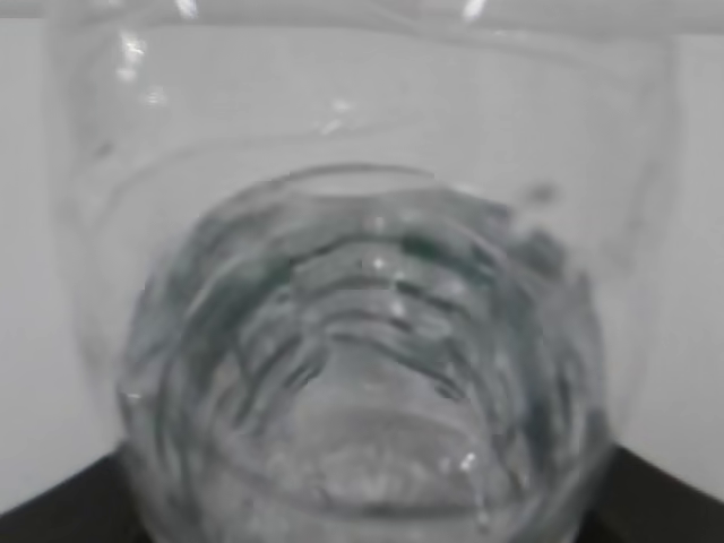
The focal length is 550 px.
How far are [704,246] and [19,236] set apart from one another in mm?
279

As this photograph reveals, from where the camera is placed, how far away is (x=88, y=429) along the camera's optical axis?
0.17 meters

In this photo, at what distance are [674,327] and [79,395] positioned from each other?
19.7 cm

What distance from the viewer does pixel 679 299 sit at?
0.20 metres

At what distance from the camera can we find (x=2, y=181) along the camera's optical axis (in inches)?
10.60

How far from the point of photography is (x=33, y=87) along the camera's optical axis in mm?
334

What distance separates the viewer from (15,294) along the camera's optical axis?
0.714 ft

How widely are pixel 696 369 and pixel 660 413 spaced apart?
0.071 feet

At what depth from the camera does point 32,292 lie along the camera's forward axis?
8.62 inches

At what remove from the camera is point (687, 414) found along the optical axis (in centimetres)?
16.1

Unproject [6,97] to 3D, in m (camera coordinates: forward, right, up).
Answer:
(0.330, -0.211, 0.090)

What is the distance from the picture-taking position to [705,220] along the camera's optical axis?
0.733ft

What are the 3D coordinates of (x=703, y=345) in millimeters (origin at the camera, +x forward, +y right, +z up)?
(179, 108, -30)

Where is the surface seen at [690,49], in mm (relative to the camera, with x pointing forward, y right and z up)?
(338, 197, 122)

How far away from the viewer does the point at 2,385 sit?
18.8cm
